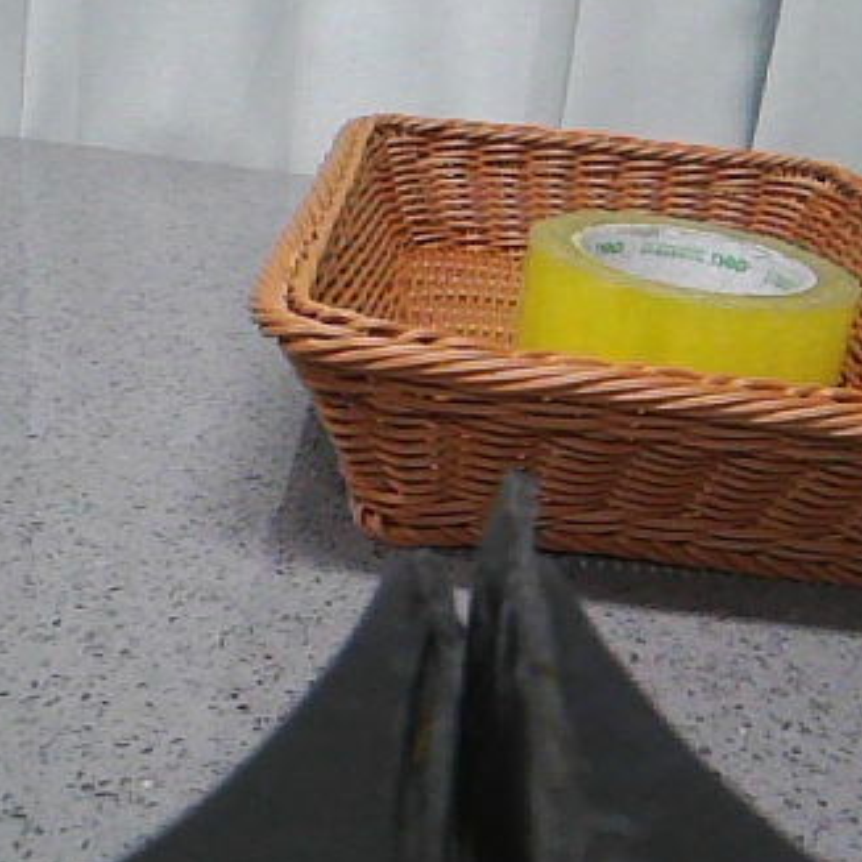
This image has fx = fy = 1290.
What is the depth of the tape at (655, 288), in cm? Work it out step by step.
Actual span ≈ 10.4 cm
Opposite edges: (526, 274), (856, 312)
Span in the image = √((856 − 526)² + (312 − 274)²) = 332 px
Depth = focal length × actual span ÷ span in the image = 1290 × 10.4 ÷ 332 = 40.4 cm
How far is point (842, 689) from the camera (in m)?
0.313
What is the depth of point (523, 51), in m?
0.756
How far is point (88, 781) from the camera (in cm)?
24.8
